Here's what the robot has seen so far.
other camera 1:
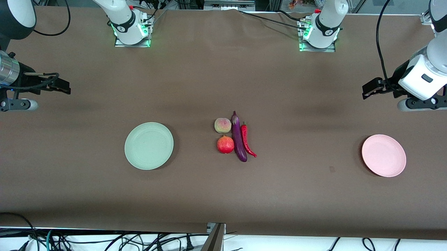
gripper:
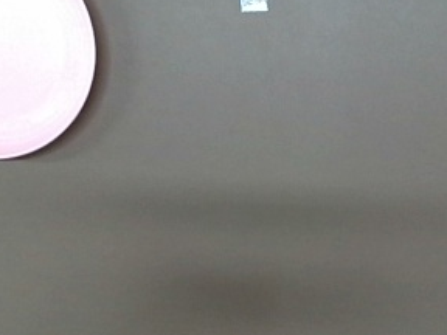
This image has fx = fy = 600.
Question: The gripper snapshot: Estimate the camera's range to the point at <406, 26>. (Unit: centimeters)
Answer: 53.9cm

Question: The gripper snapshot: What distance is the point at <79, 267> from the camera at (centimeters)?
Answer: 60.6cm

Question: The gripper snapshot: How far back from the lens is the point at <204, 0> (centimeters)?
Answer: 55.6cm

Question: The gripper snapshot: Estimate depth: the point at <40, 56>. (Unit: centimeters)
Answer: 57.5cm

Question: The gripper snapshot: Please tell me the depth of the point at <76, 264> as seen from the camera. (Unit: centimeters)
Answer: 60.5cm

